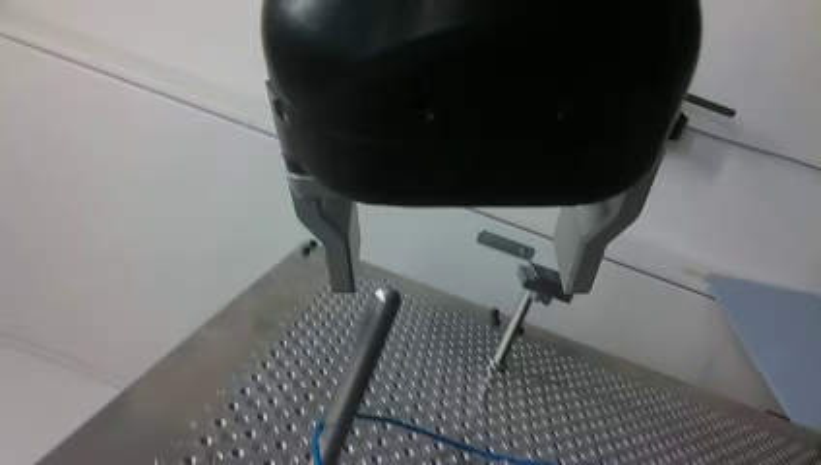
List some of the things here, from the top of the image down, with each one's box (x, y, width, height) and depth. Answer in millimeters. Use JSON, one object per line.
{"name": "metal clamp stand", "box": [490, 264, 83, 106], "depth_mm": 508}
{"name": "blue panel", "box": [709, 277, 112, 153], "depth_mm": 1029}
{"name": "gray metal rod", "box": [319, 289, 82, 176], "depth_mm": 231}
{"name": "gray metal rod", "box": [492, 291, 40, 79], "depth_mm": 558}

